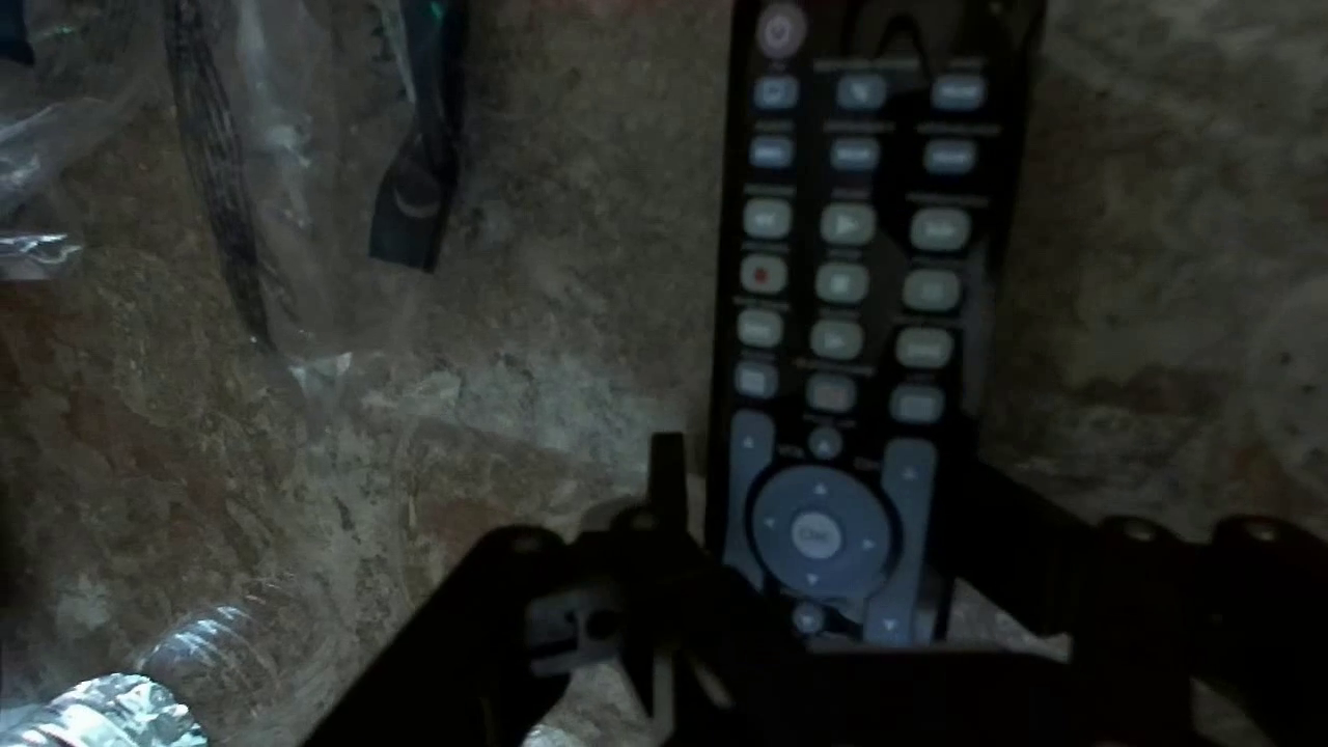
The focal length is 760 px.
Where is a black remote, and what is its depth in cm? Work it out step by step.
Position in the image: (878, 86)
Endpoints: (717, 302), (990, 324)
Apparent span = sqrt((990 - 717)**2 + (324 - 302)**2) = 274 px
Physical span ~ 4.6 cm
Distance from the camera = focal length * physical span / apparent span = 760 * 4.6 / 274 = 12.8 cm
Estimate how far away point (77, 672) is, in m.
0.283
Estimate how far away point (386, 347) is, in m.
0.194
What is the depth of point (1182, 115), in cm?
12.8
